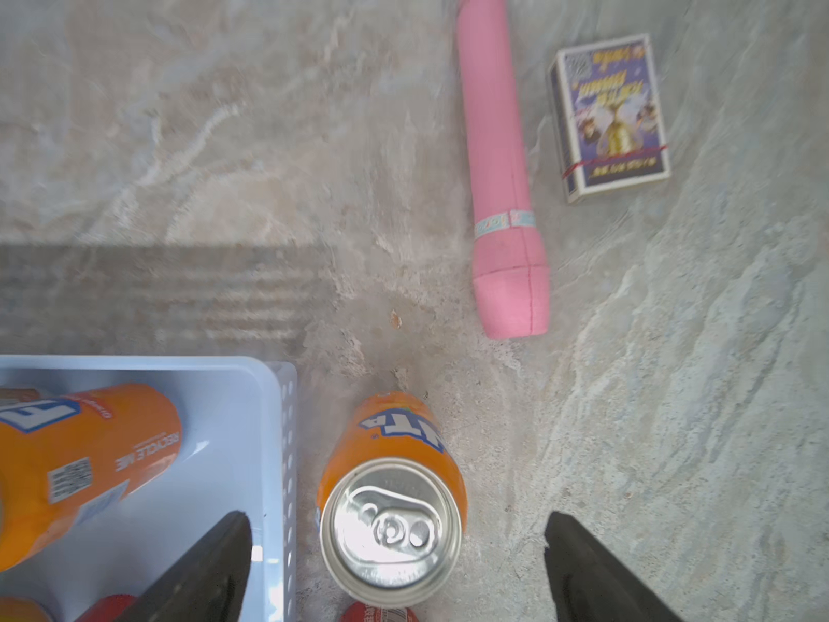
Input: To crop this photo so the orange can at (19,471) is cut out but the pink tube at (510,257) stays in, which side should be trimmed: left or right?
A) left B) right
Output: A
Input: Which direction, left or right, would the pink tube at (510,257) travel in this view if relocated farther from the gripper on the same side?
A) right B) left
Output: A
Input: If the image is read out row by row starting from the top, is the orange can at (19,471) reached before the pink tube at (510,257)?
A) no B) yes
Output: A
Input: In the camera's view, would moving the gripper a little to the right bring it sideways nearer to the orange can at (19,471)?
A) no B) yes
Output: A
